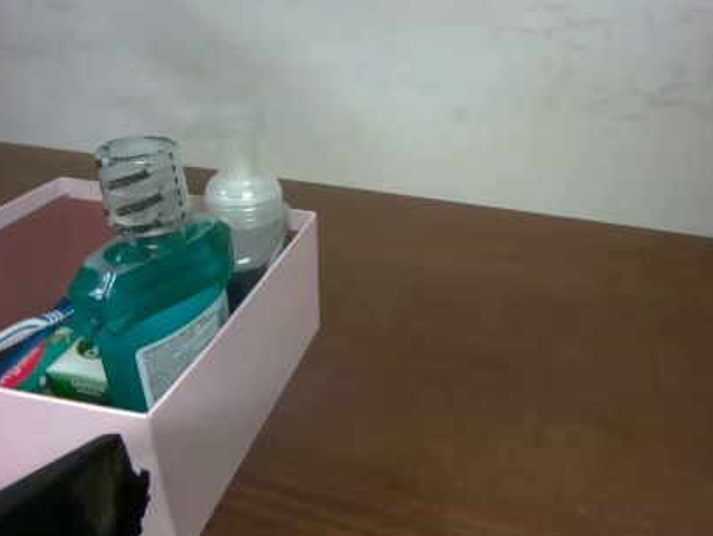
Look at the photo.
Forward distance along the gripper's pointing direction, fingertips to the blue mouthwash bottle at (148,292)? Tell me briefly.
The blue mouthwash bottle at (148,292): 5.3 in.
Is the green soap pack at (78,375) to your left, gripper-wise?
Yes.
Is the blue toothbrush at (34,325) to your left, gripper-wise?
Yes.
